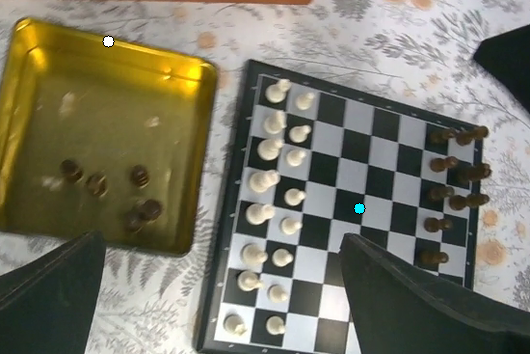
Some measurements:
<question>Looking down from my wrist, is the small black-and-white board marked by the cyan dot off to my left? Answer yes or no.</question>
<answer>No</answer>
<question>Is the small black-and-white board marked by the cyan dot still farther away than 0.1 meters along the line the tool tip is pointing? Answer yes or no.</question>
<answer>Yes</answer>
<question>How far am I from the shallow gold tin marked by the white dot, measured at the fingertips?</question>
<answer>0.265 meters</answer>
